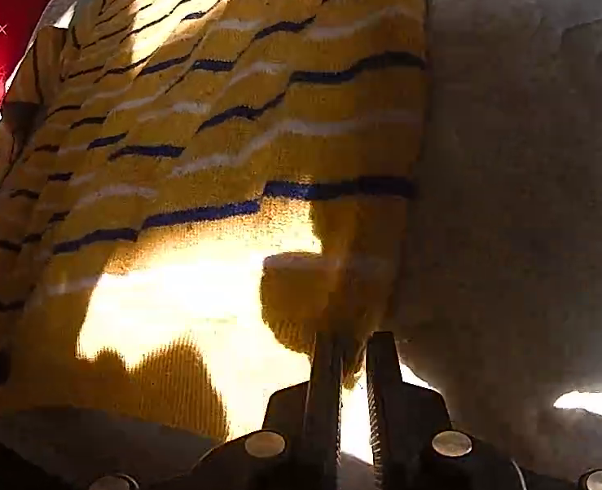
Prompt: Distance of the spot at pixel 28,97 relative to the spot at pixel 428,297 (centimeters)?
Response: 49.4 centimeters

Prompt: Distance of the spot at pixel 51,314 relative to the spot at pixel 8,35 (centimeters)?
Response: 75.8 centimeters

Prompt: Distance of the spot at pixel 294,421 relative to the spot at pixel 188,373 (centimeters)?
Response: 7.8 centimeters

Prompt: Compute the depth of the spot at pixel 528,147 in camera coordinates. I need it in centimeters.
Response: 12.1 centimeters

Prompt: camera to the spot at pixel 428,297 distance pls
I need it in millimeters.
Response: 126 millimeters

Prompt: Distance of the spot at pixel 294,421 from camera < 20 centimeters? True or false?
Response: True

